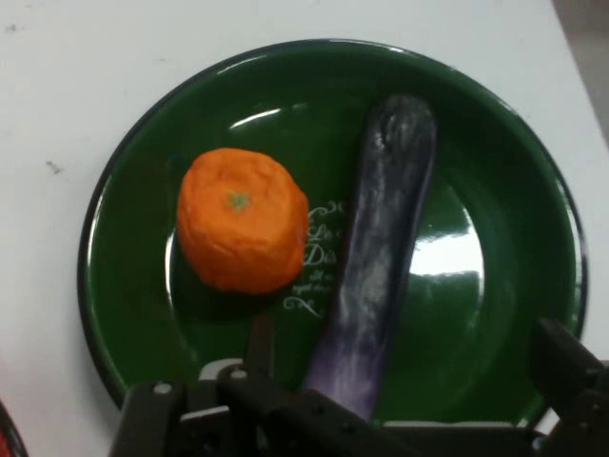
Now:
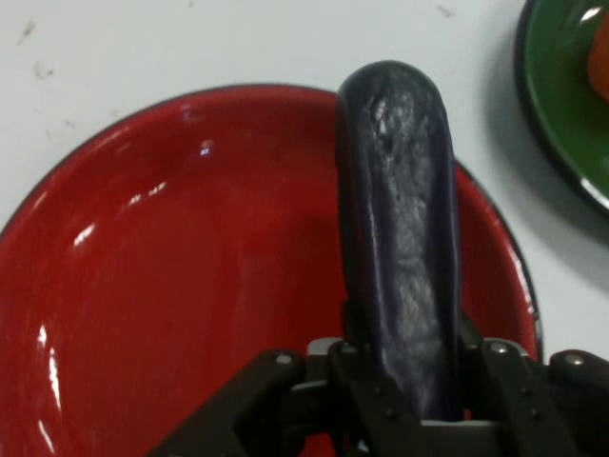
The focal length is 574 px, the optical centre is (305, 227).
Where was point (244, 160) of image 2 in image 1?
out of view
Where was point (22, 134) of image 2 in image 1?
out of view
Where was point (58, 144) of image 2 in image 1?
out of view
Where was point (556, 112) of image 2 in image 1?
[138, 309]
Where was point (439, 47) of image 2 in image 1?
[44, 222]
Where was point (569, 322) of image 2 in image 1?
out of view
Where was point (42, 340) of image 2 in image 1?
out of view
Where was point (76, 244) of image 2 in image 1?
out of view
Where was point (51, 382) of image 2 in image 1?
out of view
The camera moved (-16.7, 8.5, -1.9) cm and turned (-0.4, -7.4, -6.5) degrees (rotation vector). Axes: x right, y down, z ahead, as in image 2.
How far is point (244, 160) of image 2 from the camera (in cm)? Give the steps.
Match in image 1: out of view, so can't triangulate
Depth by eye ≈ 29.8 cm
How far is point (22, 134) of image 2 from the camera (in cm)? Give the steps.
Match in image 1: out of view, so can't triangulate
Depth by eye ≈ 33.0 cm
